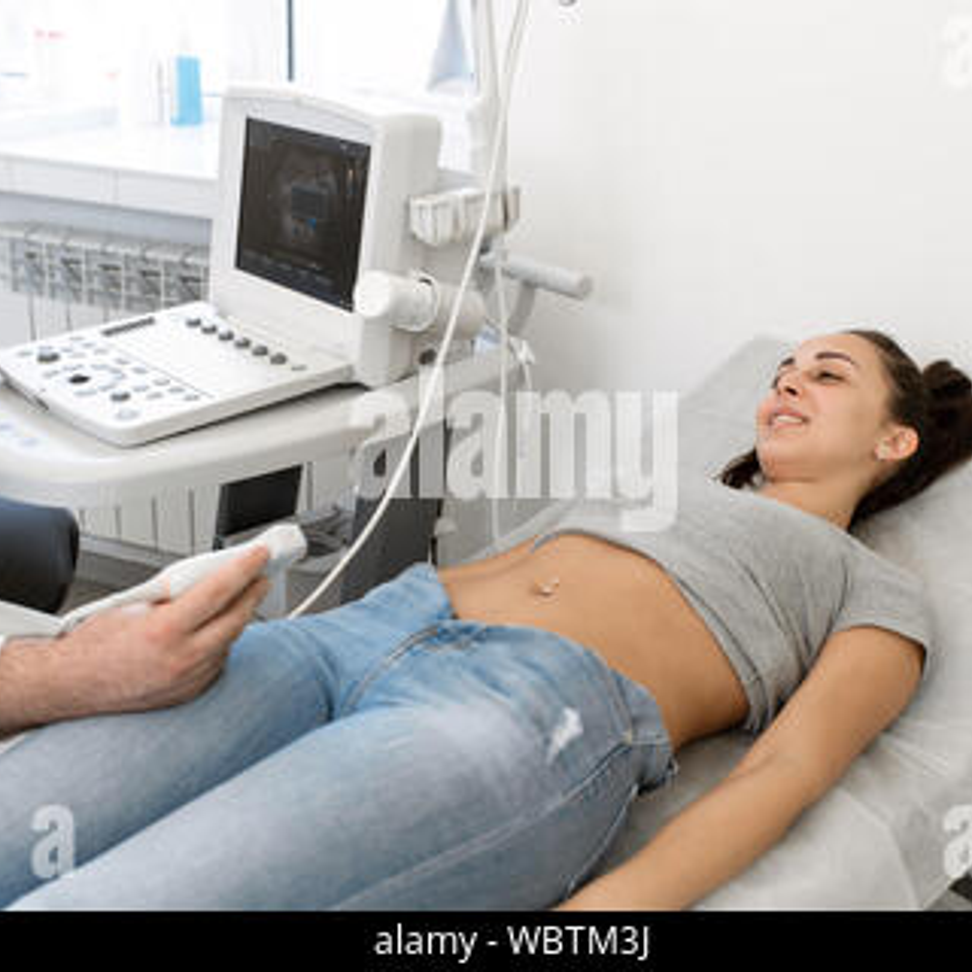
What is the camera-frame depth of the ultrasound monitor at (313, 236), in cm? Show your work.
Edge pixels: (362, 107), (362, 383)
True size across the view ~ 34.9 cm
Size in the image = 383 - 107 = 276 px
Focal length ~ 1320 px
Depth = focal length * true size / size in the image = 1320 * 34.9 / 276 = 166.9 cm
